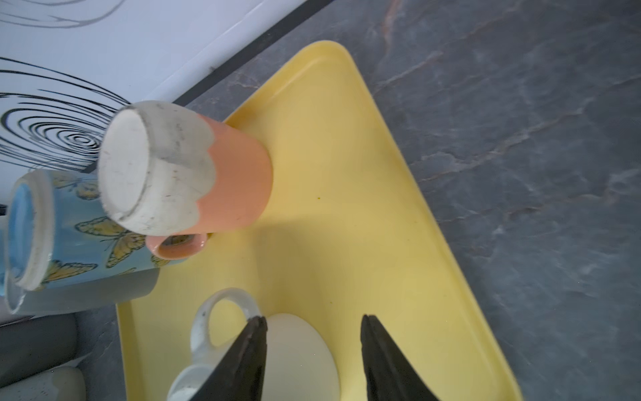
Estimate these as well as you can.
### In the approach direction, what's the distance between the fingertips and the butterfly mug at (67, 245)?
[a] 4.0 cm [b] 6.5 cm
b

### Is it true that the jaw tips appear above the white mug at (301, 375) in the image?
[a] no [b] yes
b

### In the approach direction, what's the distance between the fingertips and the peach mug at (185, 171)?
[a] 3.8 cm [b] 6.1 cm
b

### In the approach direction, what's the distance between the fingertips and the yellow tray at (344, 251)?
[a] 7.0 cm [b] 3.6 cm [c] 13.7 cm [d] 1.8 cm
a

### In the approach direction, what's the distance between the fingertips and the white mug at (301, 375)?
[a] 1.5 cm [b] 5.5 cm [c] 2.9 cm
a

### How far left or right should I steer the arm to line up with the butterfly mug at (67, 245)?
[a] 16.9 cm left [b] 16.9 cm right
a

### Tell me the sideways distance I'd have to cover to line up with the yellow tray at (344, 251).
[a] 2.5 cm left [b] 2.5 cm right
b

